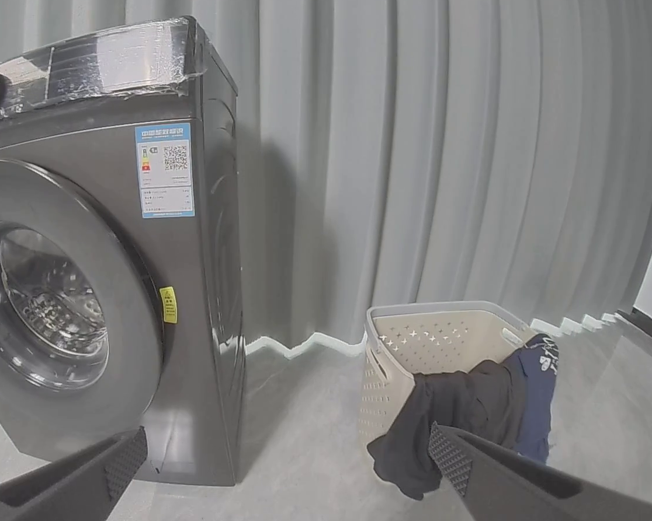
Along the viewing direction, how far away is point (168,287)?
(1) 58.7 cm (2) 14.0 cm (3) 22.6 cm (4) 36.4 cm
(4)

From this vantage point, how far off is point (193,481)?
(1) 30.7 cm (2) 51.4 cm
(2)

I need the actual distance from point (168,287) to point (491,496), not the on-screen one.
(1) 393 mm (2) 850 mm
(1)

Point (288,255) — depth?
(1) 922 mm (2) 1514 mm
(1)

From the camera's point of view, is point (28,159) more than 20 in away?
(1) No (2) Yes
(1)

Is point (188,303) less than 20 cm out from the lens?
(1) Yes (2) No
(2)

